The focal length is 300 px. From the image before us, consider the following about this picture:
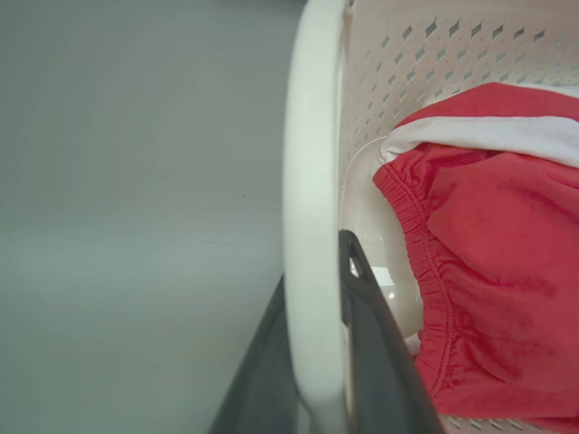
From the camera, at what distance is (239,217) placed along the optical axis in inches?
14.84

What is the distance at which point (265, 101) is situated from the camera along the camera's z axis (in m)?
0.409

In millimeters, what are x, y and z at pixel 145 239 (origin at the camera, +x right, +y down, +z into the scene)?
(-168, 27, 364)

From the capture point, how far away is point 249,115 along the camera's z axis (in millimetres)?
405

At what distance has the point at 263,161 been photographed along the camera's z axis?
39.4 centimetres

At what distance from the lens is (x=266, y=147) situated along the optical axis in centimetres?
39.7

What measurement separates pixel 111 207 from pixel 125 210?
0.052 feet

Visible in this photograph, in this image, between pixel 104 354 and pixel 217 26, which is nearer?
pixel 104 354

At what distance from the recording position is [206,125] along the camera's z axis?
0.400 metres

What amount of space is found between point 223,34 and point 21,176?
0.308 metres

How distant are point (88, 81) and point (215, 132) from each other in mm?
172

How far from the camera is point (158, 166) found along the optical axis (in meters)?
0.386

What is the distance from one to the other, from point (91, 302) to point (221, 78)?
319 millimetres

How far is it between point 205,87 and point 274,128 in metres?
0.106

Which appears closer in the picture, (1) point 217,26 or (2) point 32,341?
(2) point 32,341

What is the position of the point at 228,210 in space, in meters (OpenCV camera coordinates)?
(-0.074, -0.008, 0.378)

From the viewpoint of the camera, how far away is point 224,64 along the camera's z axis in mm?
417

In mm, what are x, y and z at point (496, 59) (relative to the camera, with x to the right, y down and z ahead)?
(126, -96, 166)

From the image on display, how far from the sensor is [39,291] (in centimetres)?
34.8

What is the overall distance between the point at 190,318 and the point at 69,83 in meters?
0.335

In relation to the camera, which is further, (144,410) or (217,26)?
(217,26)
